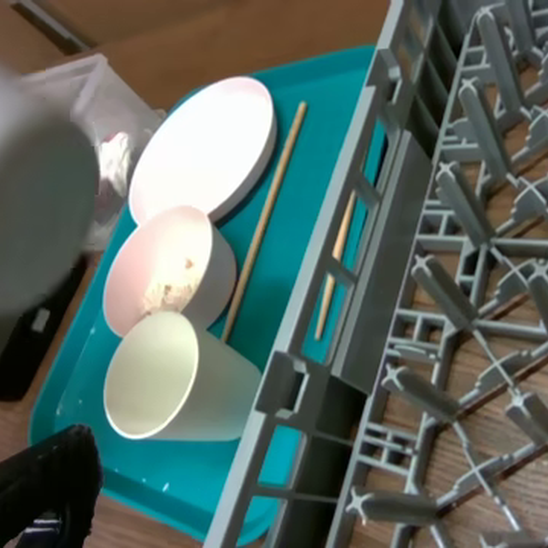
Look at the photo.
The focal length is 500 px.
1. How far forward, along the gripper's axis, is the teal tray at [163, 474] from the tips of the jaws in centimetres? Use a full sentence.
The forward distance from the fingertips along the approach axis to the teal tray is 19.7 centimetres.
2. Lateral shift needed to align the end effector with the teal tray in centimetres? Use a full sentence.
The side-to-side move that centers the gripper on the teal tray is 12.7 centimetres left.
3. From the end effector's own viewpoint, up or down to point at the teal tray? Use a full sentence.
In this camera frame, the fingers aim at the teal tray once they move down.
